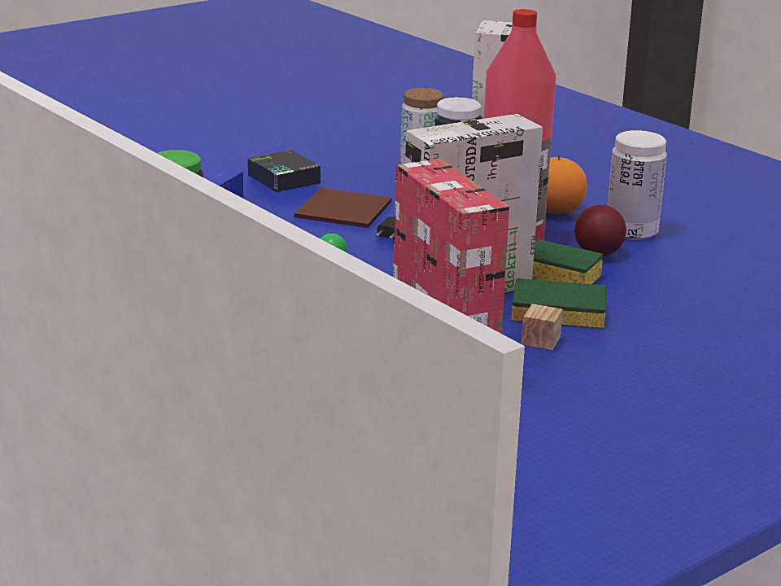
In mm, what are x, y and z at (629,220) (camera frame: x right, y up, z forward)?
(317, 96, 1996)

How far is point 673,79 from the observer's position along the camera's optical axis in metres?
4.488

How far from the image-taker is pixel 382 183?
218.4 centimetres

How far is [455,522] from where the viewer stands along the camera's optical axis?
1142 millimetres

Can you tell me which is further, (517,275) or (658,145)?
(658,145)

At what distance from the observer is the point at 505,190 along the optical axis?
5.854 feet

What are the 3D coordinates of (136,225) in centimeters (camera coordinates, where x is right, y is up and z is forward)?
(-24.2, 6.5, 143.0)

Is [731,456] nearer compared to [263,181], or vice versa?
[731,456]

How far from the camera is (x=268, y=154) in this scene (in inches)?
86.82

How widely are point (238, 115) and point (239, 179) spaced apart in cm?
38.0

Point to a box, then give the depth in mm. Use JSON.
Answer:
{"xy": [284, 170], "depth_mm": 2144}

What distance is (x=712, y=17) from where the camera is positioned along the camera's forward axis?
4.714 meters

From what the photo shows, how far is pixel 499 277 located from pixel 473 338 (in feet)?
1.705

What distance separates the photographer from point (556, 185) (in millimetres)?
2042

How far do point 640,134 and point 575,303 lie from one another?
344mm

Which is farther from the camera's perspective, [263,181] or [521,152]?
[263,181]

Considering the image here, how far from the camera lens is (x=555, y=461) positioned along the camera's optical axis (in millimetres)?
1485

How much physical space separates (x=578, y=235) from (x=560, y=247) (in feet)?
0.162

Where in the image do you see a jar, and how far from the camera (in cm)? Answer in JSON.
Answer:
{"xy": [638, 181], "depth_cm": 197.2}
